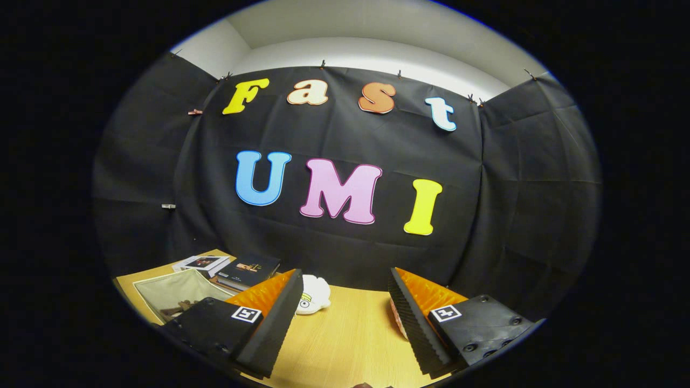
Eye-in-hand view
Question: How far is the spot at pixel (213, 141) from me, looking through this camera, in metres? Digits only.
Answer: 0.786

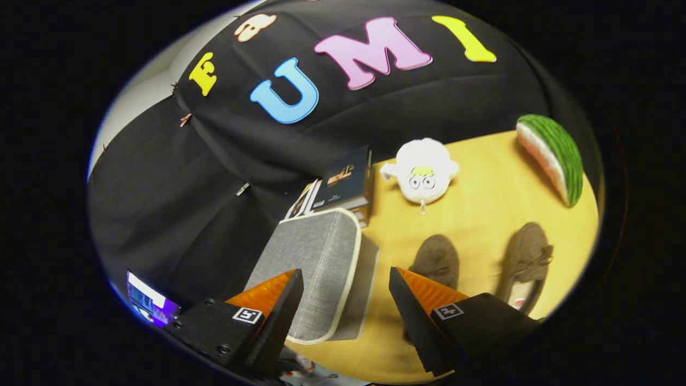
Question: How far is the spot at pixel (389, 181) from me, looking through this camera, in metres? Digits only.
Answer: 0.570

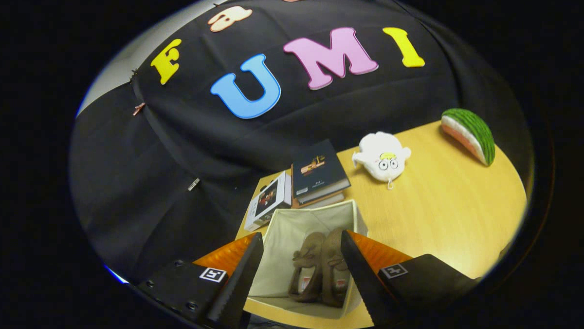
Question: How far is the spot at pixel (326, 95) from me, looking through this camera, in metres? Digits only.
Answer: 0.646

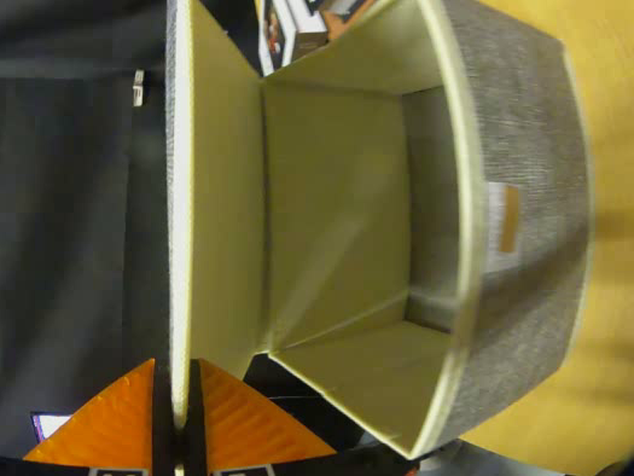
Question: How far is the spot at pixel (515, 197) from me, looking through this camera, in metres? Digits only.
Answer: 0.179

